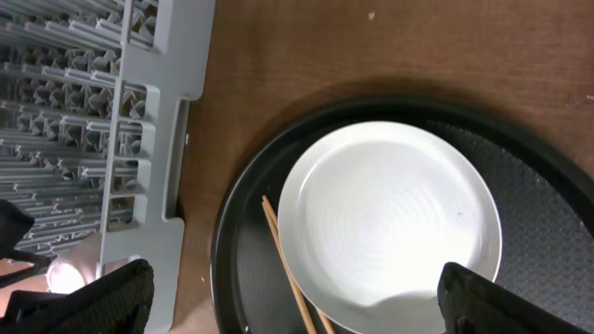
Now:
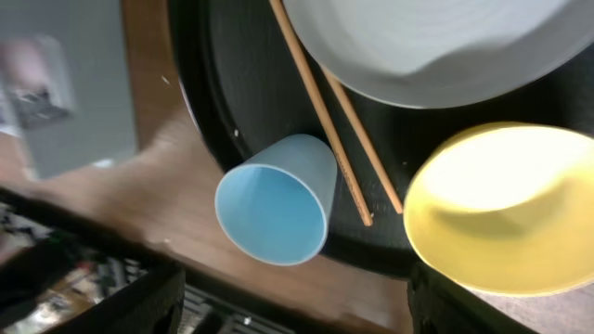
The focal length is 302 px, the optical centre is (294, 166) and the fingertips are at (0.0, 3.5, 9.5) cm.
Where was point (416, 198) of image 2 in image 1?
out of view
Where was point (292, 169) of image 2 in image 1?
out of view
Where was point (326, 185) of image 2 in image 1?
out of view
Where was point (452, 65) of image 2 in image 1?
[394, 307]
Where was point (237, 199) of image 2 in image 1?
out of view
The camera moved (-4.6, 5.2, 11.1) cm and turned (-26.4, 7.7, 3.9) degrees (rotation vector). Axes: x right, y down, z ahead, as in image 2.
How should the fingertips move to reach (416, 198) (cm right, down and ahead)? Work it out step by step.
In image 1: out of view, so can't triangulate
Depth by eye ≈ 21.2 cm
Right of the camera = (x − centre x) × depth / focal length = (416 − 294) × 21.2 / 302 = 8.6 cm
Down from the camera = (y − centre y) × depth / focal length = (198 − 166) × 21.2 / 302 = 2.2 cm
Offset = (right, down, depth) − fingertips = (8.6, 2.2, 21.2) − (0.0, 3.5, 9.5) = (8.6, -1.3, 11.7) cm
Between the fingers? no
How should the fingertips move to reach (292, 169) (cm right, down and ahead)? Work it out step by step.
In image 1: out of view, so can't triangulate
Depth by eye ≈ 18.6 cm
Right of the camera = (x − centre x) × depth / focal length = (292 − 294) × 18.6 / 302 = -0.1 cm
Down from the camera = (y − centre y) × depth / focal length = (169 − 166) × 18.6 / 302 = 0.2 cm
Offset = (right, down, depth) − fingertips = (-0.1, 0.2, 18.6) − (0.0, 3.5, 9.5) = (-0.1, -3.3, 9.1) cm
Between the fingers? no
